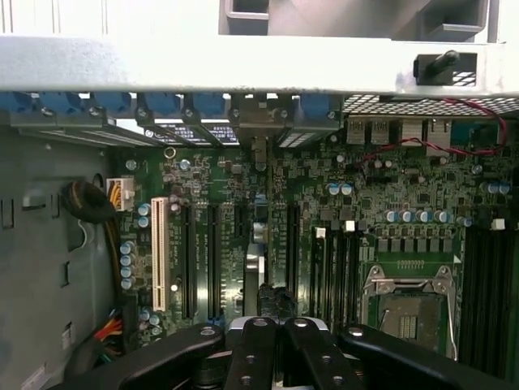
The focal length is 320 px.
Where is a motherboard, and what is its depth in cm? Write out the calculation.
Location: (349, 225)
Endpoints: (120, 227), (465, 243)
Size in pixels = √((465 - 120)² + (243 - 227)²) = 345 px
Real size ≈ 27.5 cm
Distance from the camera = focal length · real size / size in pixels = 320 · 27.5 / 345 = 25.5 cm
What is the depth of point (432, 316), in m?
0.257
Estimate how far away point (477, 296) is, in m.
0.254
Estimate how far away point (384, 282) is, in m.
0.253
